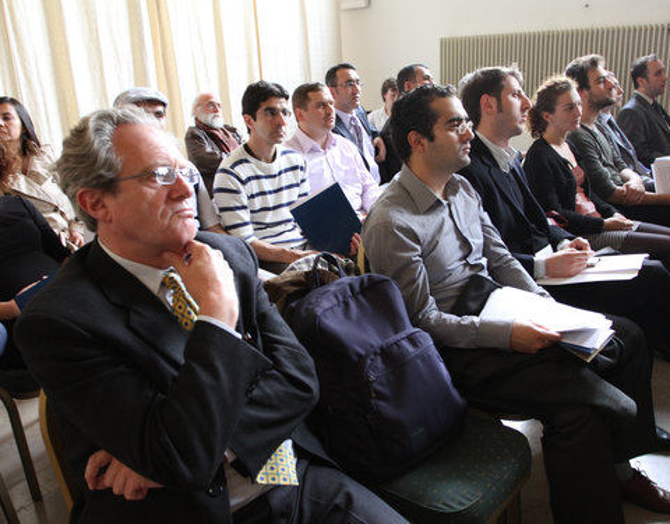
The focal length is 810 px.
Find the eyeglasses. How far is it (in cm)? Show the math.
Pixel: (168, 175)
Endpoints: (115, 179), (198, 173)
Span in the image = √((198 - 115)² + (179 - 173)²) = 83 px
Real span ≈ 15.5 cm
Depth = focal length · real span / span in the image = 810 · 15.5 / 83 = 151.3 cm
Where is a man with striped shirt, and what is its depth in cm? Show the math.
Pixel: (264, 182)
Endpoints: (261, 80), (268, 270)
Span in the image = √((268 - 261)² + (270 - 80)²) = 190 px
Real span ≈ 69.9 cm
Depth = focal length · real span / span in the image = 810 · 69.9 / 190 = 298.0 cm
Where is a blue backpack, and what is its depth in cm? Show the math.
Pixel: (374, 376)
Endpoints: (324, 253), (411, 466)
Span in the image = √((411 - 324)² + (466 - 253)²) = 230 px
Real span ≈ 47.4 cm
Depth = focal length · real span / span in the image = 810 · 47.4 / 230 = 166.9 cm
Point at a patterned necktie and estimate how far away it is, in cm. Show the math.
Pixel: (285, 452)
Endpoints: (165, 275), (291, 485)
Span in the image = √((291 - 165)² + (485 - 275)²) = 245 px
Real span ≈ 45.6 cm
Depth = focal length · real span / span in the image = 810 · 45.6 / 245 = 150.8 cm
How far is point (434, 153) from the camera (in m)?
2.18
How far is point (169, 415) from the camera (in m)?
1.34
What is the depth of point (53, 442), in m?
1.51
